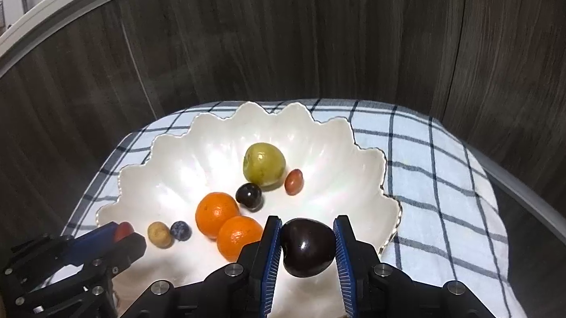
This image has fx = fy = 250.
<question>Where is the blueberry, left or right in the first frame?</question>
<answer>left</answer>
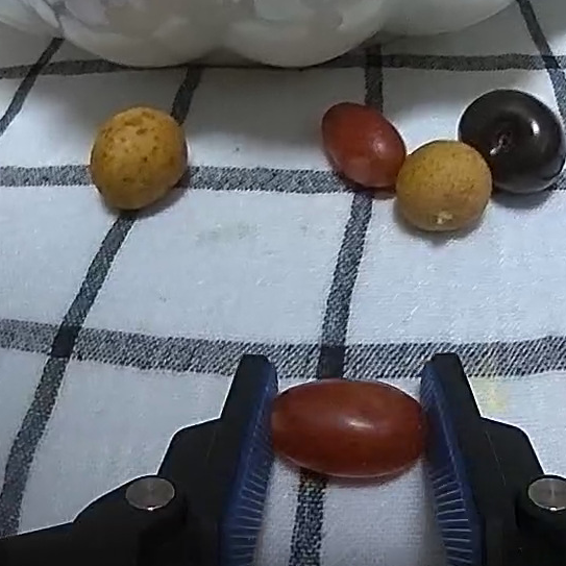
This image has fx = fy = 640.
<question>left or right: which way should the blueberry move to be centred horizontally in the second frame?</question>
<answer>left</answer>
